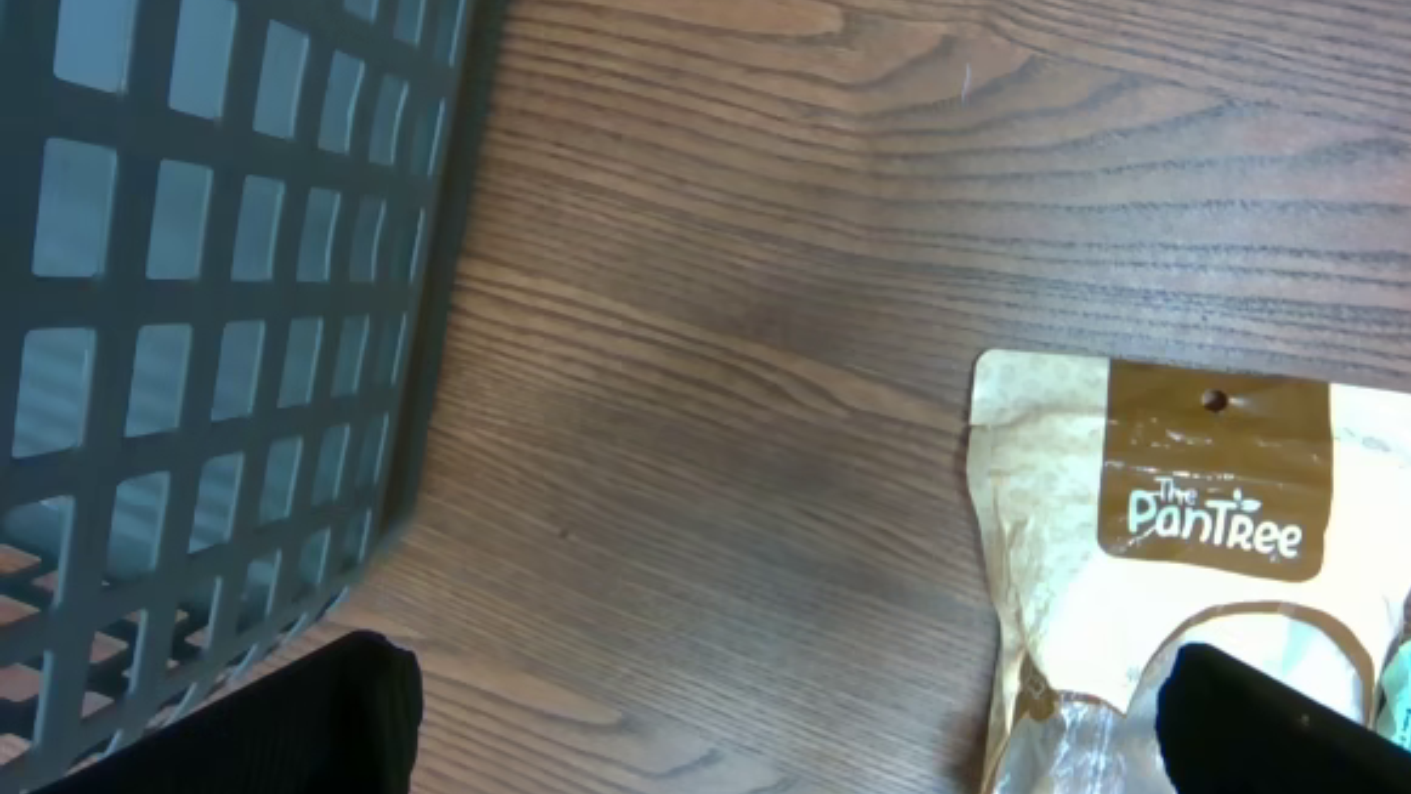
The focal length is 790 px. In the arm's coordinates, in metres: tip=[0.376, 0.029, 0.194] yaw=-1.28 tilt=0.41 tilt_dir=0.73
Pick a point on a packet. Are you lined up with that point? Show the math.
Packet: at (1222, 508)
Going straight down, the gripper lands at: (876, 448)
Gap right in the picture ≈ 0.110 m
Gap up in the picture ≈ -0.011 m
Picture right, in the arm's axes = (cos(yaw), sin(yaw)) = (cos(-1.28), sin(-1.28)) = (0.287, -0.958)
Picture up, in the arm's axes = (-sin(yaw), cos(yaw)) = (0.958, 0.287)
Move = gap right * picture right + gap up * picture up = 0.110 * (0.287, -0.958) + (-0.011) * (0.958, 0.287) = (0.021, -0.109) m
New position = tip + move = (0.376, 0.029) + (0.021, -0.109) = (0.397, -0.080) m
Distance to move = sqrt(0.021^2 + (-0.109)^2) = 0.111 m
Lined up (within 0.02 m)? 0.111 >= 0.02, so no
